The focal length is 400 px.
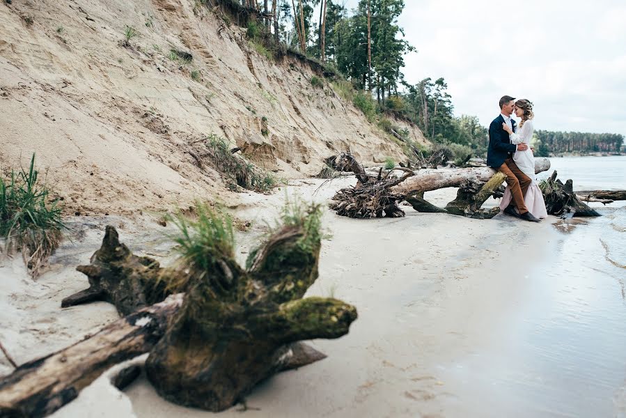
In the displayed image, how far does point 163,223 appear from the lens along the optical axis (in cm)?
434

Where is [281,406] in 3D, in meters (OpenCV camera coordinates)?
(-0.14, 0.89, 1.79)

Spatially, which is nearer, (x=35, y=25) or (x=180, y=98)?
(x=35, y=25)

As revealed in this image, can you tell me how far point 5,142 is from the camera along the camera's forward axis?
4.34m

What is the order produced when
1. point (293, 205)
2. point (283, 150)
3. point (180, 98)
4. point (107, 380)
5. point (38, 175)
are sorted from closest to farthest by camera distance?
point (107, 380) → point (293, 205) → point (38, 175) → point (180, 98) → point (283, 150)

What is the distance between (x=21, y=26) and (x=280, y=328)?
8.02 m

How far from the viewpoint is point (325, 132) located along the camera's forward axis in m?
17.3

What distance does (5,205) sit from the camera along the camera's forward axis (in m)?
3.23

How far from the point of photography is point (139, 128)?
674 cm

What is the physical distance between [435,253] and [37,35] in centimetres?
759

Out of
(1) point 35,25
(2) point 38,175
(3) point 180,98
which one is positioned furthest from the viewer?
(3) point 180,98

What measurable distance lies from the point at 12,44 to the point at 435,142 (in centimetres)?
3664

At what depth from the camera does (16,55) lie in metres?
6.24

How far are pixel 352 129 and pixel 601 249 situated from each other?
16.2m

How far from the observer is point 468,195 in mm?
7316

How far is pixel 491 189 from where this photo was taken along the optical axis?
7.31 m

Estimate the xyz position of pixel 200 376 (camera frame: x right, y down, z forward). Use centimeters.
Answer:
(-49, 73, 173)

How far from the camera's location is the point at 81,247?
346 cm

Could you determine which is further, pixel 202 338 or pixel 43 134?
pixel 43 134

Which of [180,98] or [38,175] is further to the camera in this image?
[180,98]

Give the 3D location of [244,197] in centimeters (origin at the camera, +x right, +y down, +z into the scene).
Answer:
(-112, -19, 648)

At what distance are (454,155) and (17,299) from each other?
31.6 metres

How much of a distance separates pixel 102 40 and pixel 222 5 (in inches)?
301
